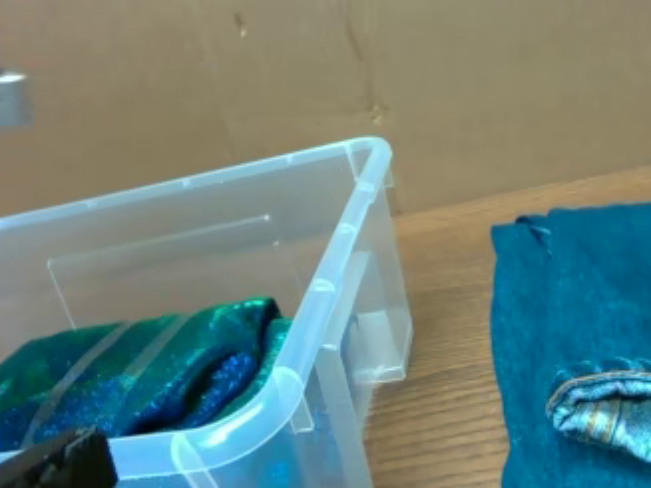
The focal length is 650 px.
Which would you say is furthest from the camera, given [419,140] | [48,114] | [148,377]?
[48,114]

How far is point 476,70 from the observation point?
0.574 meters

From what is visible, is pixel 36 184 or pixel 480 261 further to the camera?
pixel 36 184

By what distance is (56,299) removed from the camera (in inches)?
21.64

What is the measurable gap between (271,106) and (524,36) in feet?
0.806

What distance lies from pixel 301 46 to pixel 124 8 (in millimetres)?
167

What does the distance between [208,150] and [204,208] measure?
7.92 inches

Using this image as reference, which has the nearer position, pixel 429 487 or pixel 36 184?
pixel 429 487

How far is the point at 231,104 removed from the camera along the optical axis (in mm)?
638

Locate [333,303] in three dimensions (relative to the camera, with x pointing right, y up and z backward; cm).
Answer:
(0.4, -2.4, -26.9)

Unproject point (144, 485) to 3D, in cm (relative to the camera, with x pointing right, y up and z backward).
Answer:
(-5.9, -7.9, -22.4)

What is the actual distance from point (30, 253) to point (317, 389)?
14.67 inches

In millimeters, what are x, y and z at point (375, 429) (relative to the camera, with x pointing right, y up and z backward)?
(31, -110, -385)

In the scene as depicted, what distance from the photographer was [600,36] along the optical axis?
537 mm

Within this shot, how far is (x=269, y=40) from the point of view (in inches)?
23.69

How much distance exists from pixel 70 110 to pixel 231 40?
18.6cm

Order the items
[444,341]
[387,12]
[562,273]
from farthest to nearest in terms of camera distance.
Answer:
1. [387,12]
2. [444,341]
3. [562,273]

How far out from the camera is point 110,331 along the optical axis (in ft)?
1.543

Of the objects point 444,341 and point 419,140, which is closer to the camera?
point 444,341

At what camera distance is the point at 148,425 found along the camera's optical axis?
361 millimetres

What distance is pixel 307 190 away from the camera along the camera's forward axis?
45.0 cm

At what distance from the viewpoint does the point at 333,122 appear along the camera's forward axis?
62.5 cm

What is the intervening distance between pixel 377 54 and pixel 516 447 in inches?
16.19
